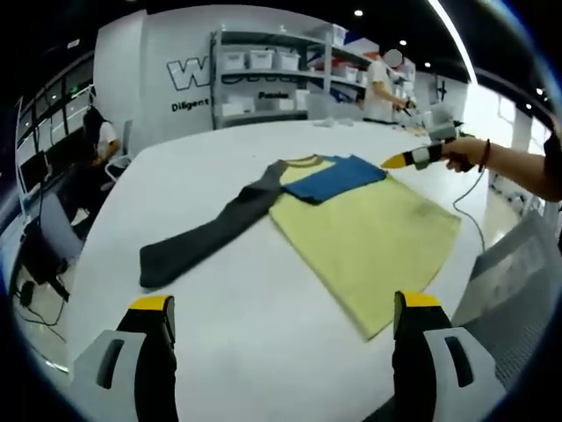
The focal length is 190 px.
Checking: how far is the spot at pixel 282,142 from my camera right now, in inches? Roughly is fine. 26
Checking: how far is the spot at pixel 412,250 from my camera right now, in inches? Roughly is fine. 9
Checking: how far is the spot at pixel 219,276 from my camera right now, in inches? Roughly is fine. 8
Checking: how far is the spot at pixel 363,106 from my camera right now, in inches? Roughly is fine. 61
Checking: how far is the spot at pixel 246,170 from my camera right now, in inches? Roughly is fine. 18
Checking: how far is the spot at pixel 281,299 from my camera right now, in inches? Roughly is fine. 7
